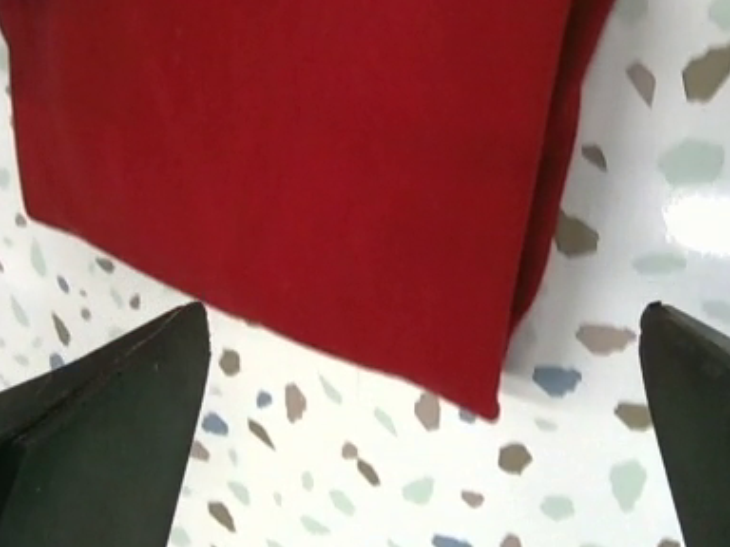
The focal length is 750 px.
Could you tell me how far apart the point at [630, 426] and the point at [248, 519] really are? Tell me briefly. Looks like 0.218m.
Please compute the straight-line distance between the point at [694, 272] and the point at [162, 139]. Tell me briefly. 0.206m
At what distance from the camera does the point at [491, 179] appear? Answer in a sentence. That's 0.233m.
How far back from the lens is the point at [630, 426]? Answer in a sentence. The camera is 0.261m from the point at [630, 426].
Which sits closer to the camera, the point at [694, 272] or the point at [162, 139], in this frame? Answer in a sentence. The point at [694, 272] is nearer the lens.
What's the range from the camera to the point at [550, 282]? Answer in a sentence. That's 0.259m.
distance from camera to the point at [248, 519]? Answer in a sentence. It's 0.398m away.
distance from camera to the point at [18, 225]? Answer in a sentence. That's 0.425m.
